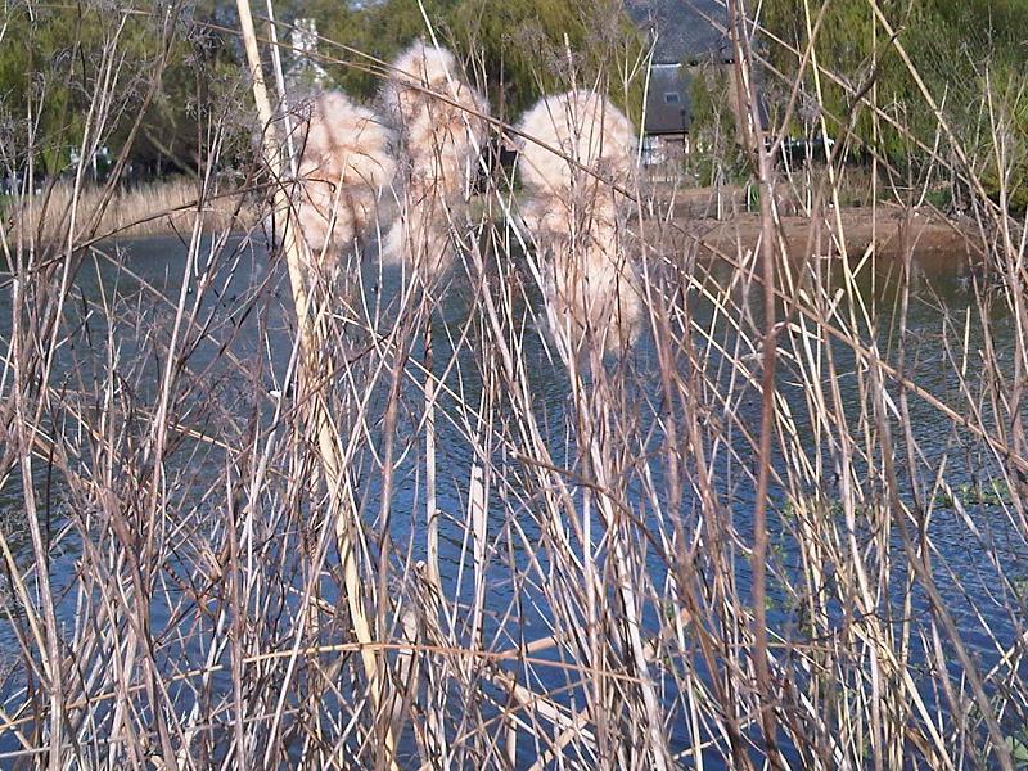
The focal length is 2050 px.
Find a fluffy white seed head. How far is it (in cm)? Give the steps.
Pixel: (432, 154)
Edge pixels: (427, 278), (434, 46)
Size in the image = √((434 - 427)² + (278 - 46)²) = 232 px
Physical size ≈ 19.0 cm
Distance from the camera = focal length · physical size / size in the image = 2050 · 19.0 / 232 = 167.9 cm
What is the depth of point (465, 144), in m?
1.718
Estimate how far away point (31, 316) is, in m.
1.502
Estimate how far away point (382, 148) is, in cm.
171.8
